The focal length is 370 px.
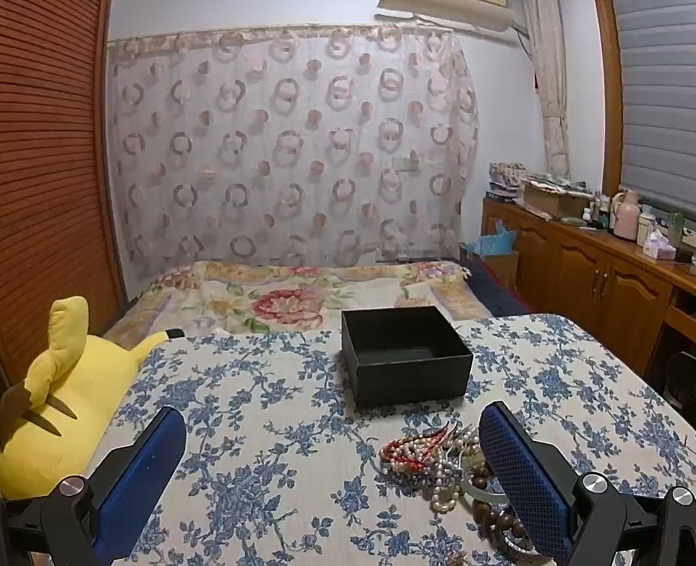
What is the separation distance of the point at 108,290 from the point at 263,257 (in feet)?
3.921

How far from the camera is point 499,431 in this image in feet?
0.310

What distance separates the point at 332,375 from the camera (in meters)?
0.434

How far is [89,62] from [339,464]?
55.34 inches

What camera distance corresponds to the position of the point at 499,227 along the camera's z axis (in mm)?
2185

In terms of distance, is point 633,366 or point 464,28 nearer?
point 633,366

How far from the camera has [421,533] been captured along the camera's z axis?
230mm

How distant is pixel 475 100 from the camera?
82.81 inches

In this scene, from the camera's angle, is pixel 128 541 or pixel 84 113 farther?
pixel 84 113

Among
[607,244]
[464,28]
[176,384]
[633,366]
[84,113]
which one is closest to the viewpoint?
[176,384]

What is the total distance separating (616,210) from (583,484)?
1.970m

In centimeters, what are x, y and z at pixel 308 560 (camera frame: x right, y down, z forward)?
(-2.7, 20.0, 20.7)

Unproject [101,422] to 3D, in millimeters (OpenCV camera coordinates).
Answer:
(-423, 234, 488)

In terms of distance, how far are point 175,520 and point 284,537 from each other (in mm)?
92

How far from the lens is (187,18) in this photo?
1.660 metres

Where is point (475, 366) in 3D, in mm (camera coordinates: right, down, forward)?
(167, 107, 448)

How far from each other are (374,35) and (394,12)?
0.762 feet

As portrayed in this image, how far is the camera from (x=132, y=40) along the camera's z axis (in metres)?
1.609

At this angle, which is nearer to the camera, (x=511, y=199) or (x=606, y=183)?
(x=606, y=183)

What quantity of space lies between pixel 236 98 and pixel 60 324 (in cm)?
184.6

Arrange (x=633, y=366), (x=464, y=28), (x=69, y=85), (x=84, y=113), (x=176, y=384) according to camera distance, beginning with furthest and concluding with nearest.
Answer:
(x=464, y=28) → (x=633, y=366) → (x=84, y=113) → (x=69, y=85) → (x=176, y=384)

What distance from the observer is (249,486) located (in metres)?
0.271

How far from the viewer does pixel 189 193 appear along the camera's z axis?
203.8 cm
